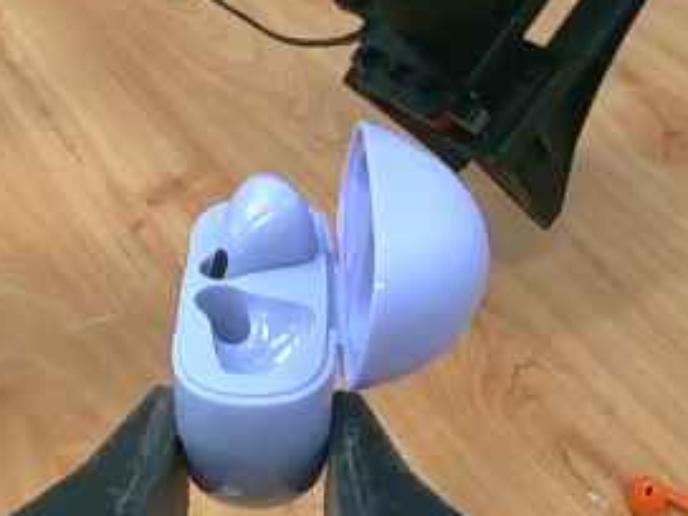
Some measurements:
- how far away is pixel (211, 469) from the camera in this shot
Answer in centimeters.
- approx. 12.1 centimeters
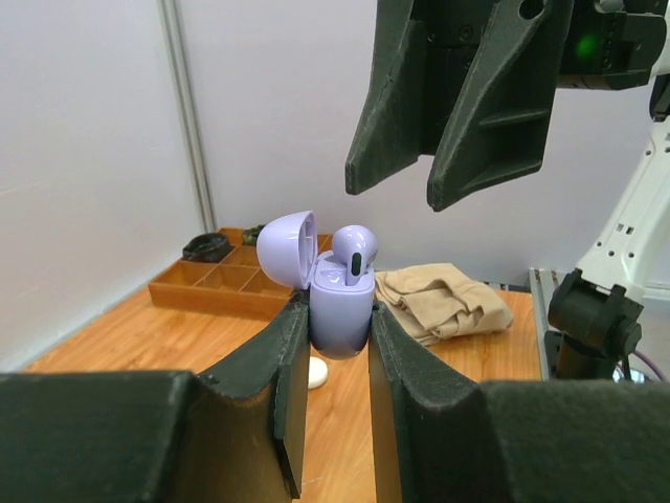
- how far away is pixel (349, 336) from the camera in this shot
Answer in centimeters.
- approx. 12.6 centimeters
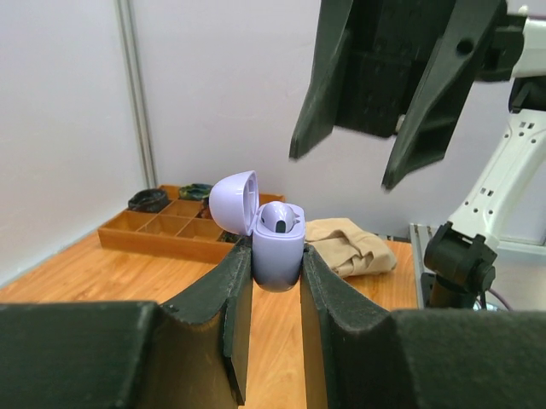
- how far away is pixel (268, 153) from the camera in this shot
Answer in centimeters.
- approx. 85.7 centimeters
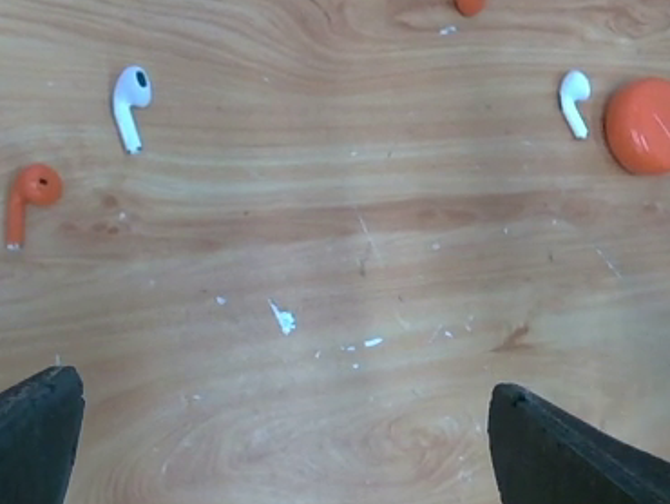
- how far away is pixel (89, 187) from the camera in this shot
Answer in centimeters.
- approx. 27.0 centimeters
